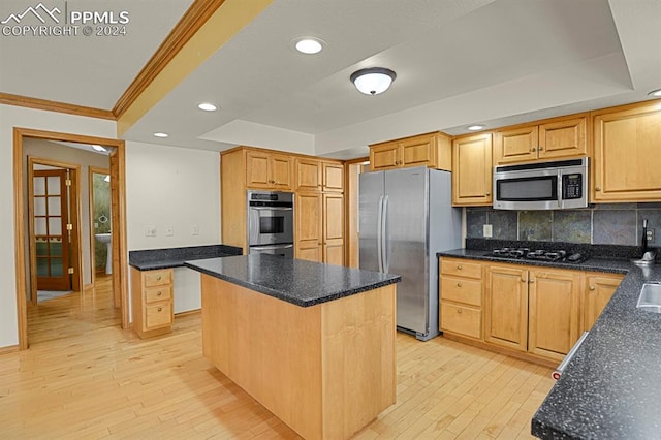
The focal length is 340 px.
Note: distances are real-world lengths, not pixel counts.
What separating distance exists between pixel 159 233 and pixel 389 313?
316 cm

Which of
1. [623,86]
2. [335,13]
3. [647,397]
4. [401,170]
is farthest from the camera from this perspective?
[401,170]

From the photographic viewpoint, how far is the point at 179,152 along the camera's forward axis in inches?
169

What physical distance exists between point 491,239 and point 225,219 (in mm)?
3281

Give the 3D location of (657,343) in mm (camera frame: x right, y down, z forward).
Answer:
(1114, 421, 1162)

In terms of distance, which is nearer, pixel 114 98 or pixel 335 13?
pixel 335 13

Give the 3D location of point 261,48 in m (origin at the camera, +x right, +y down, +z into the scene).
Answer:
(-0.35, -0.88, 1.75)

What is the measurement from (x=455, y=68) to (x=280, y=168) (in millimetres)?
2545

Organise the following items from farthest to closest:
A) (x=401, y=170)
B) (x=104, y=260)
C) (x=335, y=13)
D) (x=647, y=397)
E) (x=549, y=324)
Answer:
(x=104, y=260)
(x=401, y=170)
(x=549, y=324)
(x=335, y=13)
(x=647, y=397)

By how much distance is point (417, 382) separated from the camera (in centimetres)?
269

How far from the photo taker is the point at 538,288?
9.67ft

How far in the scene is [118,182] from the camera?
3.94m

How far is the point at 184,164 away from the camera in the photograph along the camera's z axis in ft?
14.2

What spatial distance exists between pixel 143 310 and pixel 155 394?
129cm

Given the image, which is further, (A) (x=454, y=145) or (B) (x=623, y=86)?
(A) (x=454, y=145)

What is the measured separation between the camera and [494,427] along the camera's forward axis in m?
2.13

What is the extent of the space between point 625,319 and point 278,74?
2.14 metres

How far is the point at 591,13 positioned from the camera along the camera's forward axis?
1.96 meters

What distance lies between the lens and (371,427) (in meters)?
2.14

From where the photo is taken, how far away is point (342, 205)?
535cm

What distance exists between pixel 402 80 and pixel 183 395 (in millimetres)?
3050

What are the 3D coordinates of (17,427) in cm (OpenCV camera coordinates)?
(-197, 130, 214)
